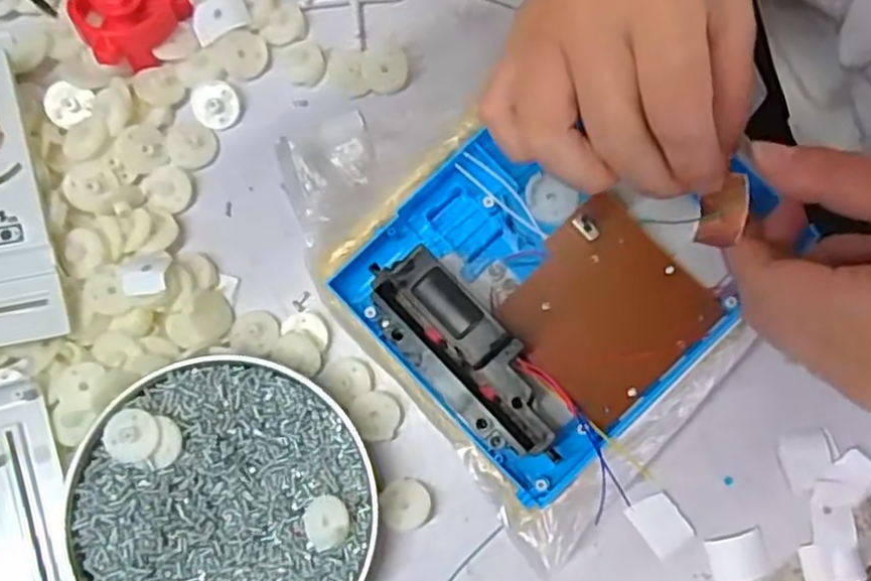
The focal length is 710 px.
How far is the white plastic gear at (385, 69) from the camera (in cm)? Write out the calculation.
Endpoints: (384, 44), (384, 94)
True span ~ 2.5 cm
Span in the image = 94 - 44 = 50 px
Depth = focal length * true span / span in the image = 710 * 2.5 / 50 = 35.5 cm
